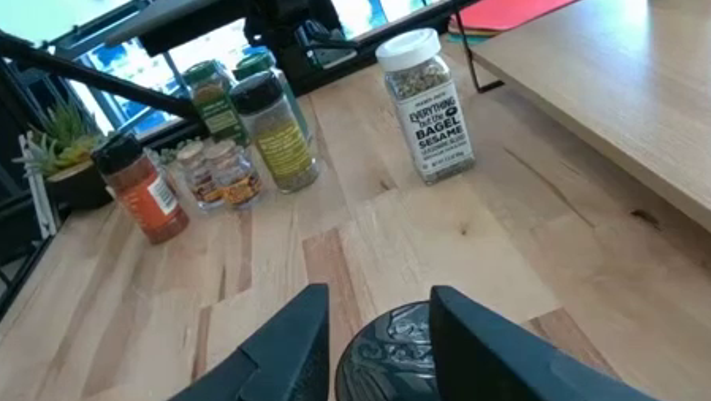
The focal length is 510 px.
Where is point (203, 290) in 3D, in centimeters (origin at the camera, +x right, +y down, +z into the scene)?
(-12.0, 7.1, 39.7)

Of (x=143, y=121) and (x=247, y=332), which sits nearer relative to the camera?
(x=247, y=332)

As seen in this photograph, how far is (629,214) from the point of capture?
301 millimetres

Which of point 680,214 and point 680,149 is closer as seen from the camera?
point 680,149

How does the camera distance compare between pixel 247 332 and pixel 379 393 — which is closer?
pixel 379 393

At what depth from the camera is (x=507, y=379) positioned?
0.223ft

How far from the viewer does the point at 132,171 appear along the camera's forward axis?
45.8 cm

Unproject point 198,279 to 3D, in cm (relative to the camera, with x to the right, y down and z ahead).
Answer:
(-12.9, 6.5, 41.4)

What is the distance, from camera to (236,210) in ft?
1.61

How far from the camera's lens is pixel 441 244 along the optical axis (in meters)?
0.34

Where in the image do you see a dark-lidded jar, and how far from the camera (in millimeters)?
(396, 390), 116 millimeters

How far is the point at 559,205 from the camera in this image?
1.087 ft

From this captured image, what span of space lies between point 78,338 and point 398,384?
1.244ft

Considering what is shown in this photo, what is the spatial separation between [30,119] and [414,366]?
0.71 metres

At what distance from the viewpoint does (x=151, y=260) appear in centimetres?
47.2

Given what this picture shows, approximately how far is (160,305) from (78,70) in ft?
1.31

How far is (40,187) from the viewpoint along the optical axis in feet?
2.09

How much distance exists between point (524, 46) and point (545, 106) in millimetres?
112
